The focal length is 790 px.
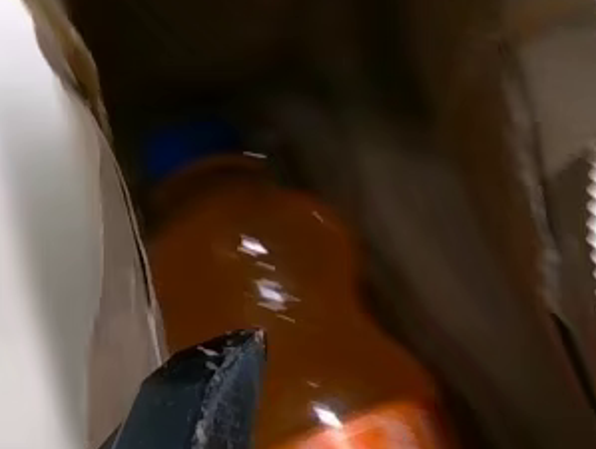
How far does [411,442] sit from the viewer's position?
0.16 m

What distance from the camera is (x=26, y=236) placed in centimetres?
20.5

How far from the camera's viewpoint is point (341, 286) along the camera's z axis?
18.2cm

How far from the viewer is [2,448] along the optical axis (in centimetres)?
17.4

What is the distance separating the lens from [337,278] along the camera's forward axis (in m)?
0.18

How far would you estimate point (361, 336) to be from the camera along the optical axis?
0.18m

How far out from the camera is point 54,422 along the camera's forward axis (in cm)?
18.2

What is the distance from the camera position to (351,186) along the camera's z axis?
0.20 m

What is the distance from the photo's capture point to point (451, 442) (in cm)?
16.5
